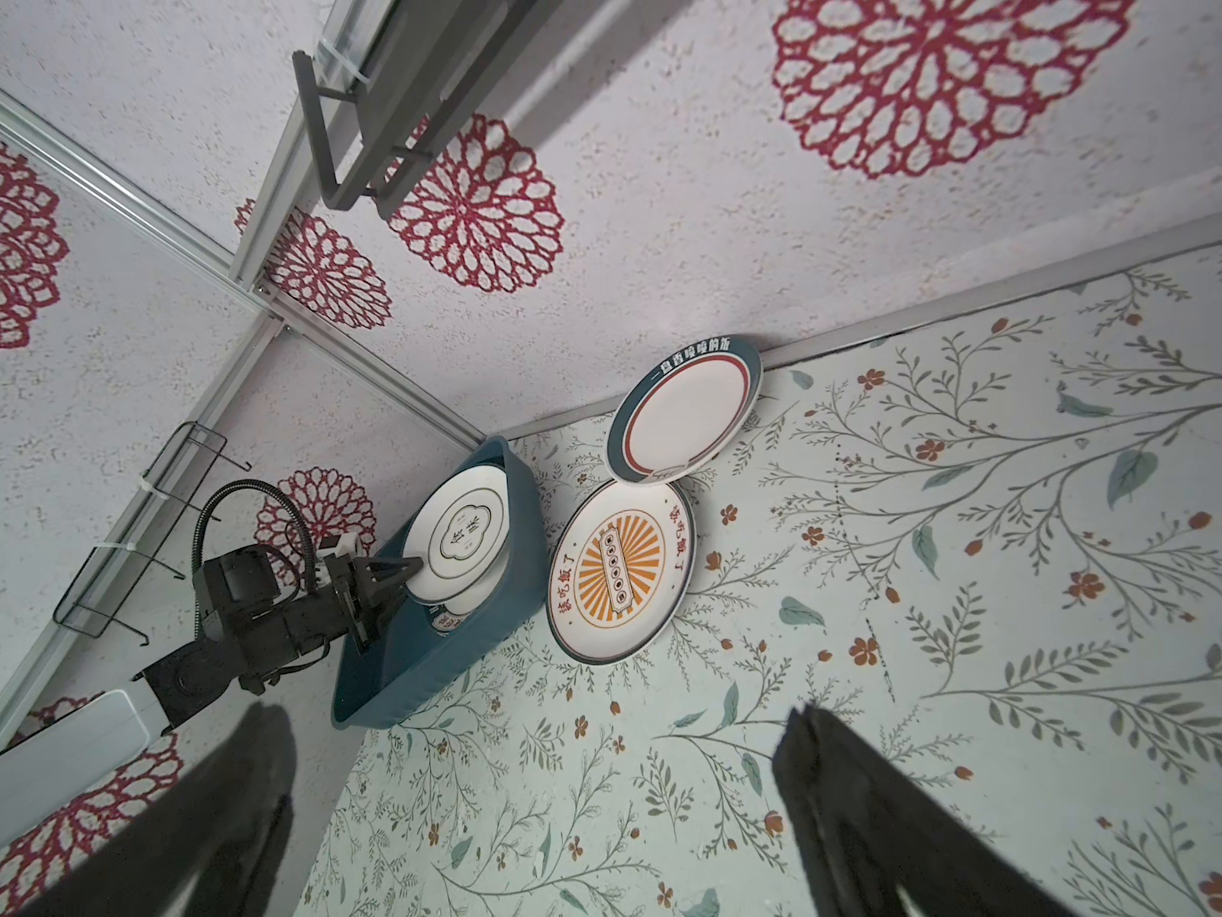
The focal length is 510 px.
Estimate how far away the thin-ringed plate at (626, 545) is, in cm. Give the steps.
Physical size ≈ 16.2 cm
Edge pixels: (601, 663), (638, 486)
Apparent size = √((638 - 601)² + (663 - 486)²) = 181 px
Distance from the camera = focal length · physical size / apparent size = 510 · 16.2 / 181 = 45.6 cm
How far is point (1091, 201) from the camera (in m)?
0.33
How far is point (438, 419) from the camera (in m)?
0.89
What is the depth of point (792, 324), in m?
0.49
